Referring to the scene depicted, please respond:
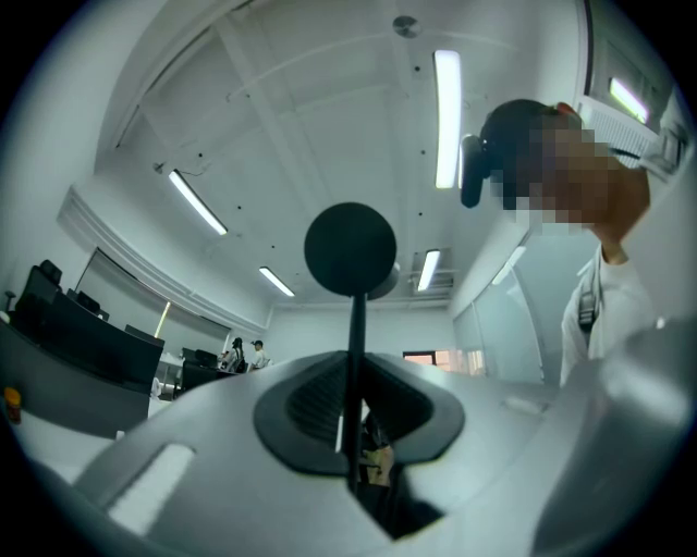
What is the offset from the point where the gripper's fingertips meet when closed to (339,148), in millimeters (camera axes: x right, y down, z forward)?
(-144, -1830, 1800)

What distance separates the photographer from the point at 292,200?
8.513 feet

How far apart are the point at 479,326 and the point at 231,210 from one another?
4.999 metres

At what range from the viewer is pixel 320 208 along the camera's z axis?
2.612m

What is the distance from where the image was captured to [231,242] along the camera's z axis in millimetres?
3367

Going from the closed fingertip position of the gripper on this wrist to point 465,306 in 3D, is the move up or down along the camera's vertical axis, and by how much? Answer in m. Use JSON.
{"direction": "down", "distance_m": 0.517}

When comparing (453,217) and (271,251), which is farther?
(271,251)

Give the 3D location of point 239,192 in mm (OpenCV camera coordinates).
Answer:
(-1931, -1507, 2374)

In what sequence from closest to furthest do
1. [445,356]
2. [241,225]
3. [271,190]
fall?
1. [271,190]
2. [241,225]
3. [445,356]

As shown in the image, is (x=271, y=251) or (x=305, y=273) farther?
(x=305, y=273)

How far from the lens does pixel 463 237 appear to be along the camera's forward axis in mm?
2806

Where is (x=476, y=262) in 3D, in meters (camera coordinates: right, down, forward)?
(2.190, -0.257, 2.410)

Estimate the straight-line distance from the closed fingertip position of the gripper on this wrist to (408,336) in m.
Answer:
4.266

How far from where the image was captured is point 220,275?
11.766ft

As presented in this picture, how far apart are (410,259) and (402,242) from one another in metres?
0.610

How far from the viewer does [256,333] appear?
4733 millimetres

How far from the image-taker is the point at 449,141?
1.068m

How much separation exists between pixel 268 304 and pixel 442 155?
551.8 cm

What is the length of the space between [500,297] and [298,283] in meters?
4.709

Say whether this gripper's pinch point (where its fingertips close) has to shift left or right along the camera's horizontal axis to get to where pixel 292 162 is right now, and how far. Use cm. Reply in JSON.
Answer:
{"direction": "left", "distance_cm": 76.8}

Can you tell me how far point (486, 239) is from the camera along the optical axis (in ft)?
6.779

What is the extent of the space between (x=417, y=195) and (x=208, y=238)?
183.97 inches

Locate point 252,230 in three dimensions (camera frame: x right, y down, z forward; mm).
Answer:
(-2048, -1007, 3106)

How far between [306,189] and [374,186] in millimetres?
1048

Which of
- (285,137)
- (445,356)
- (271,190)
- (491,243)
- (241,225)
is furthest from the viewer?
(445,356)

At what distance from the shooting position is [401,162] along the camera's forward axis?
79.59 inches

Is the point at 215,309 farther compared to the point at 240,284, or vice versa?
the point at 240,284
